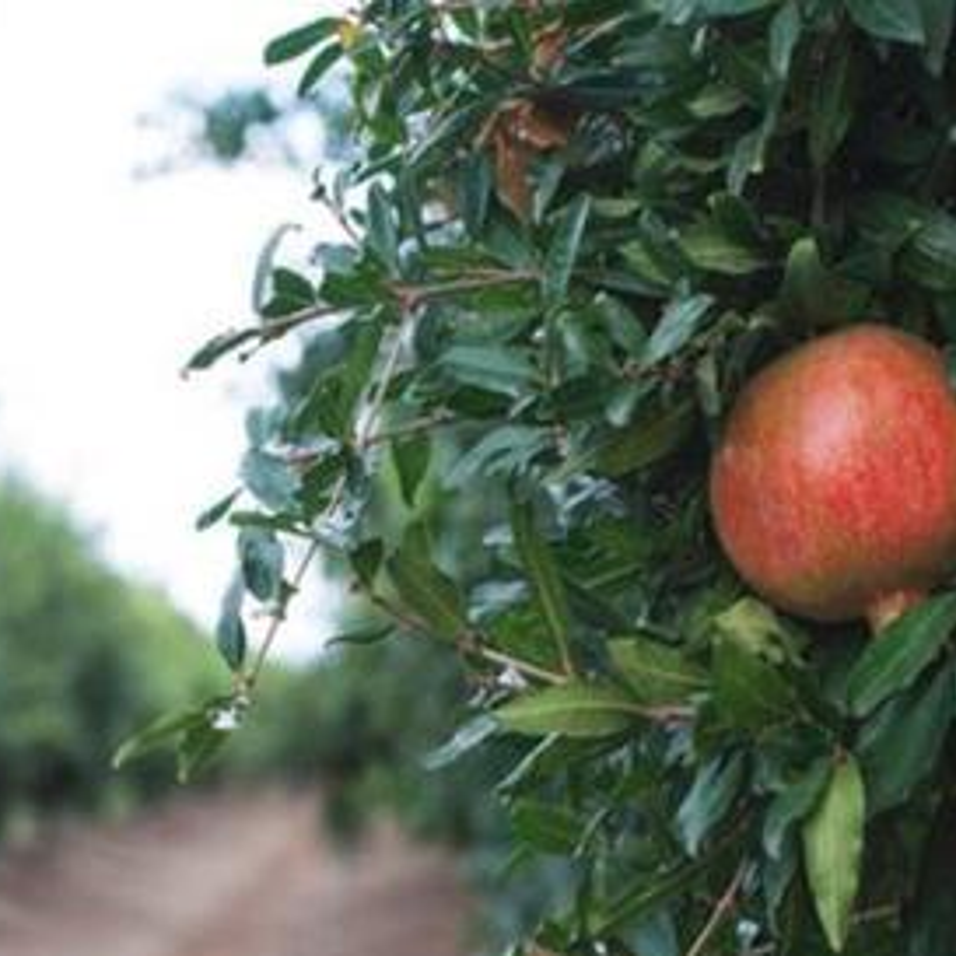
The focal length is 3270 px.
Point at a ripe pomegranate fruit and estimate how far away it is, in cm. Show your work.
Pixel: (845, 478)
Endpoints: (814, 618), (880, 327)
Apparent size = sqrt((880 - 814)^2 + (618 - 327)^2) = 298 px
Actual size ≈ 8.5 cm
Depth = focal length * actual size / apparent size = 3270 * 8.5 / 298 = 93.3 cm
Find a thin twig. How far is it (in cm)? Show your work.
Pixel: (337, 499)
Endpoints: (246, 688), (414, 313)
Apparent size = sqrt((414 - 246)^2 + (688 - 313)^2) = 411 px
Actual size ≈ 13.2 cm
Depth = focal length * actual size / apparent size = 3270 * 13.2 / 411 = 105.0 cm
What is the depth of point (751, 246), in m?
0.98
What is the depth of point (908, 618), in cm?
91.8
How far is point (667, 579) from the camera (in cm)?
105.7
